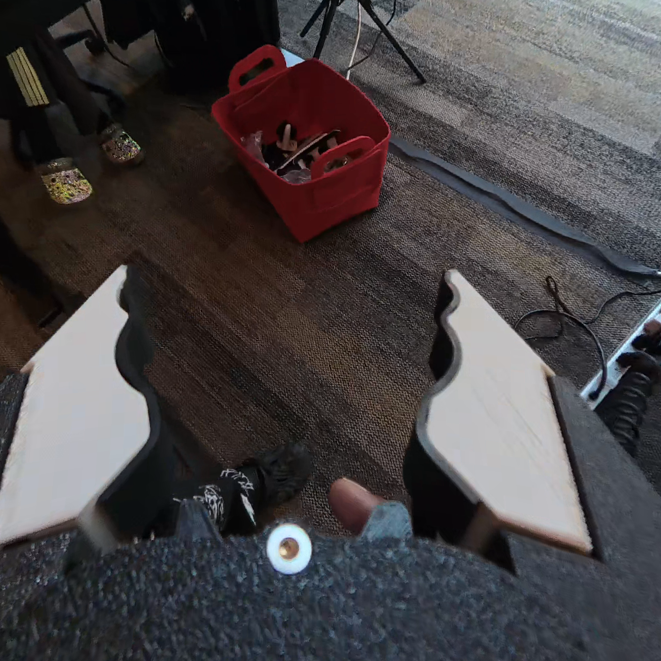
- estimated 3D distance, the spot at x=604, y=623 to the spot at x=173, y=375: 1087 mm.
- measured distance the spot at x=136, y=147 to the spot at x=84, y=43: 691 mm.
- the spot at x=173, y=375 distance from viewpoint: 1029 mm.
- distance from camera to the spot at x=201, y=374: 1031 mm.
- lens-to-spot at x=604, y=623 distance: 56 mm.
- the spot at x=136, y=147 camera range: 1205 mm.
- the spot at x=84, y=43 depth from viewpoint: 1398 mm.
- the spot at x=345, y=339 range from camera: 1072 mm.
